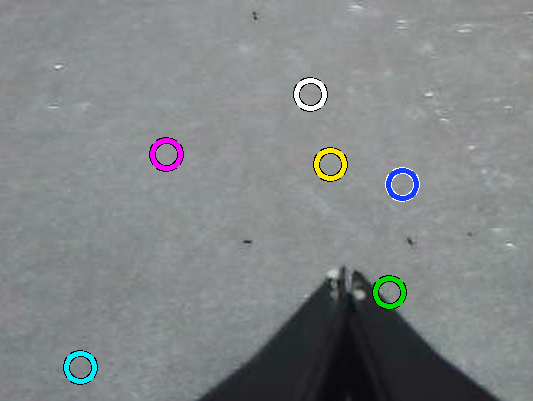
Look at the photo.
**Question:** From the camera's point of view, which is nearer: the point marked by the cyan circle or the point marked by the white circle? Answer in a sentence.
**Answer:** Between the point marked by the cyan circle and the point marked by the white circle, the lens is nearest to the point marked by the cyan circle.

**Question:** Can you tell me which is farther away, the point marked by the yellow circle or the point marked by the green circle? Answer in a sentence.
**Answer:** As for the point marked by the yellow circle and the point marked by the green circle, the farther away is the point marked by the yellow circle.

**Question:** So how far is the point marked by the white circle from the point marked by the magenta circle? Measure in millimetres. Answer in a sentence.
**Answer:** Measured point to point, the point marked by the white circle and the point marked by the magenta circle are 97 mm apart.

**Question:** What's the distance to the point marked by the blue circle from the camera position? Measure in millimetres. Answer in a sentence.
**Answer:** From the lens, the point marked by the blue circle is about 333 mm away.

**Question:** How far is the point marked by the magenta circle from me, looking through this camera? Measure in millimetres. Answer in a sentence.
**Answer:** The point marked by the magenta circle is at a depth of 361 mm.

